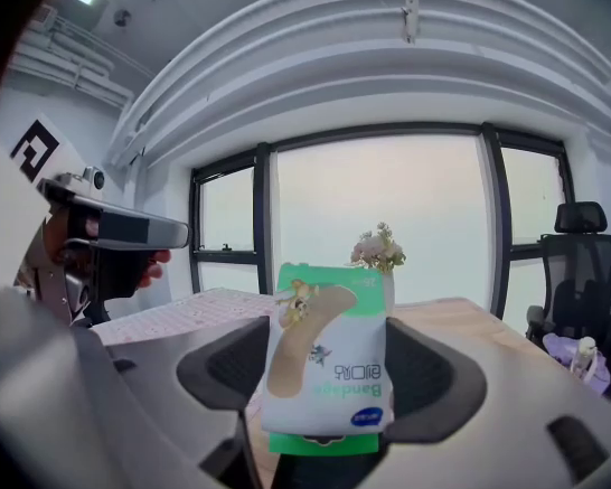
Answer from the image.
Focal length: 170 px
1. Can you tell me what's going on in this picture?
A gripper is holding a green and white bandage packet upside down in a white room, with tables, flowers and a large window behind it and another hand-held gripper device on the left.
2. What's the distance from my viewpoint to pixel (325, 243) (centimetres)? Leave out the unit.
120.1
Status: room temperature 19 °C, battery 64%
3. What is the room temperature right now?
The room temperature is 19 °C.
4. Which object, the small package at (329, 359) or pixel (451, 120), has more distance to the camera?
pixel (451, 120)
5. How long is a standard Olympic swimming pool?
50 metres
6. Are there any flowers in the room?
Yes, there is a bunch of pale flowers in front of the window.
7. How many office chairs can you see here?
Just one
